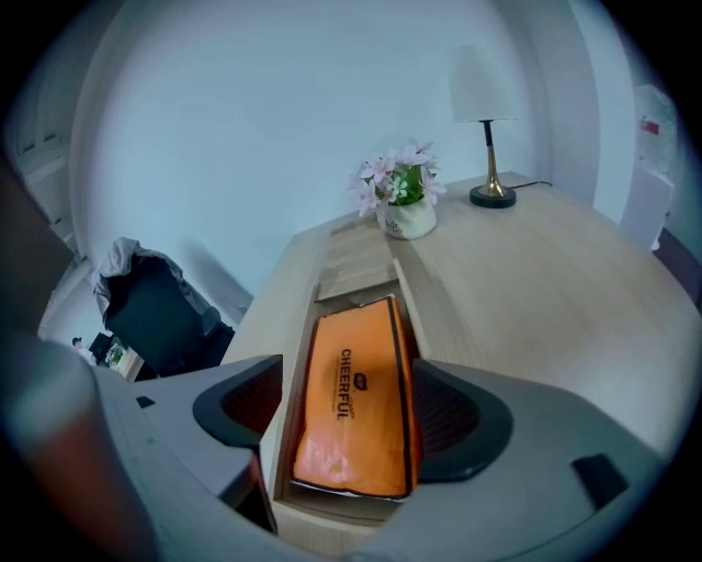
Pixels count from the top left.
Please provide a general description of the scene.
A gripper is positioned over a light wooden table in a room with pale walls. An orange package rests in a narrow wooden box between the gripper's fingers, with other furnishings arranged farther back. A dark chair is visible beyond the table at the left.

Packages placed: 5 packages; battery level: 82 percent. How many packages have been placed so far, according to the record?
A total of 5 packages have been placed so far.

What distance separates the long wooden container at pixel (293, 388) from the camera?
About 0.125 m.

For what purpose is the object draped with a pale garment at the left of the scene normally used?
It is a chair, which is normally used for sitting.

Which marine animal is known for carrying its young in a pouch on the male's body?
The seahorse

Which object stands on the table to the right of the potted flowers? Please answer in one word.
Lamp

